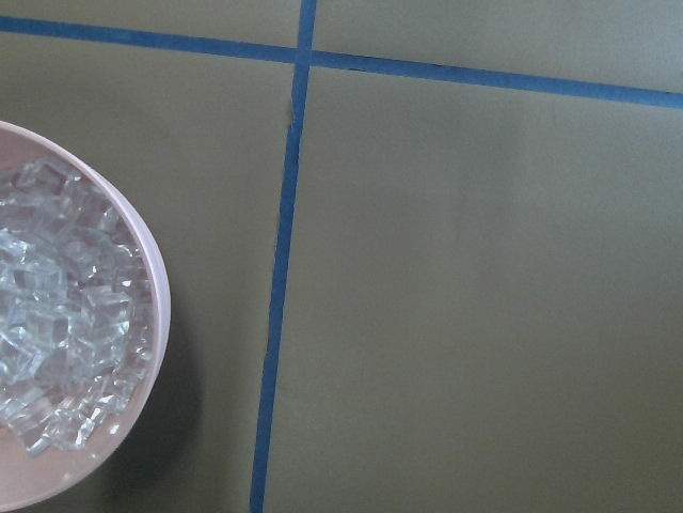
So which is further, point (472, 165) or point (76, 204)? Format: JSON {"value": "point (472, 165)"}
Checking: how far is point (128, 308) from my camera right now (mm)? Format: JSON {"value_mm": 284}
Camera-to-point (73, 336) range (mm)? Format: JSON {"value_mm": 286}
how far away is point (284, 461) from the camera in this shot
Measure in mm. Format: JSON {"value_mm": 350}
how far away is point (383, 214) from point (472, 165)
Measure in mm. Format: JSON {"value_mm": 69}
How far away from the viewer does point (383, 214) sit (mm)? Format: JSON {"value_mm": 339}
